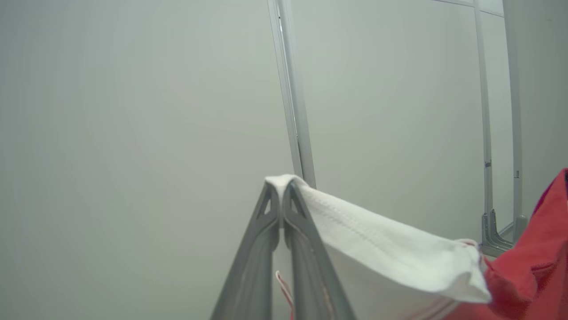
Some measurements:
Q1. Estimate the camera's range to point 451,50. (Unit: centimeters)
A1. 90.7

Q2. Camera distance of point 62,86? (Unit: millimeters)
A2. 450

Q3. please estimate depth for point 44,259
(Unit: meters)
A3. 0.454

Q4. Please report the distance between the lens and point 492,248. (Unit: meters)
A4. 1.062

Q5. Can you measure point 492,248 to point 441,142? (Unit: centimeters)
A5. 66.1

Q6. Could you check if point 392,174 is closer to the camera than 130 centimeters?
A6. Yes.

